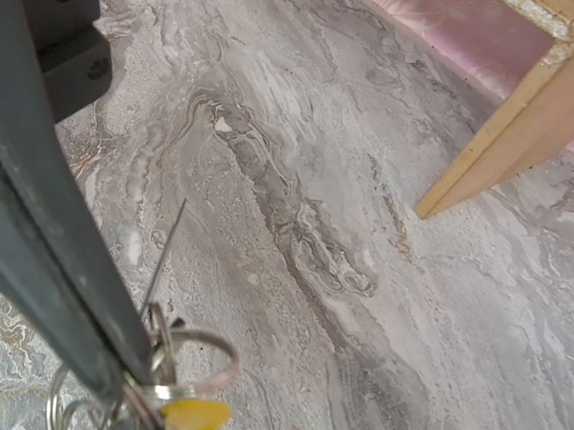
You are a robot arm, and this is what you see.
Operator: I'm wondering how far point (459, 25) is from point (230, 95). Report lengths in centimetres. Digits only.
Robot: 32.3
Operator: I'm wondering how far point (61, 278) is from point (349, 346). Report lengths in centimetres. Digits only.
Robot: 40.8
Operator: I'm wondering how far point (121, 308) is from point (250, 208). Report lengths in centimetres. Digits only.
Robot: 42.9
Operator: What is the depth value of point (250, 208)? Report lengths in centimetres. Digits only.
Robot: 49.9
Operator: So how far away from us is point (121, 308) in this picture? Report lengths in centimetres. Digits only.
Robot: 7.0
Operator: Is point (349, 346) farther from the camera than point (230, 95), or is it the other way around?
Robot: point (230, 95)
